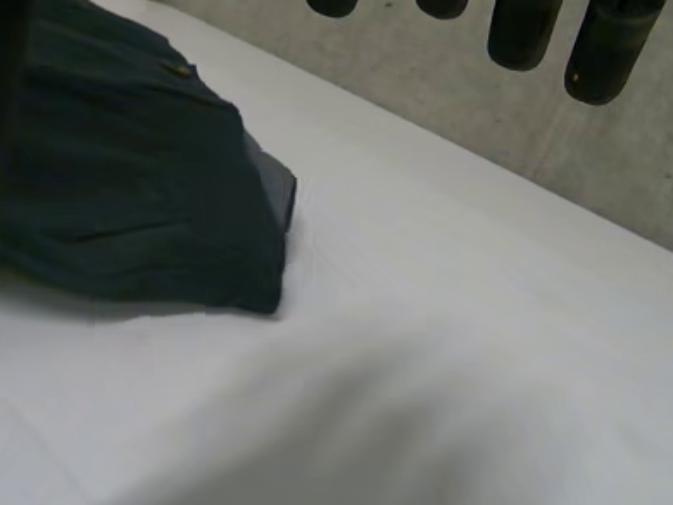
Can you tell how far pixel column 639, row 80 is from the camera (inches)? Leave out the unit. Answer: 22.9
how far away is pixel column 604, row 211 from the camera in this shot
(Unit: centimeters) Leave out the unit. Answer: 61.8
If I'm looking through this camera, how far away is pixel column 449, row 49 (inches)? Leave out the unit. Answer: 26.7
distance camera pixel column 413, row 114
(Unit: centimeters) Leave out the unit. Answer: 71.0
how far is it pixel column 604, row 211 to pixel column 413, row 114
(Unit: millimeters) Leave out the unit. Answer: 214
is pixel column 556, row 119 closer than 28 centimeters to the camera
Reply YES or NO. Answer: NO
